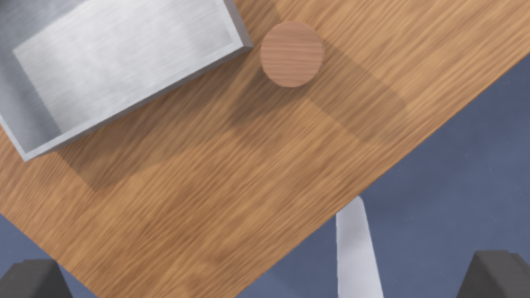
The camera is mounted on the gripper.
<question>Quick check: fingertips to the tray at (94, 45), along the approach axis, how far (cm)? Answer in a sentence.</question>
<answer>Counting only the direction the gripper points, the tray is ahead of the jaw tips by 35.9 centimetres.</answer>
<question>Is the tool tip left of the cylinder? Reply YES or NO.</question>
<answer>YES</answer>
<question>Left/right offset of the tray with respect to the end effector (cm)? Answer in a sentence.</question>
<answer>With respect to the gripper tips, the lateral displacement of the tray is 18.2 centimetres left.</answer>
<question>left/right distance from the fingertips to the point at (131, 224)
Use cm. Answer in a sentence.</question>
<answer>The arm's lateral step to align the jaws with the point at (131, 224) is 16.8 centimetres left.</answer>
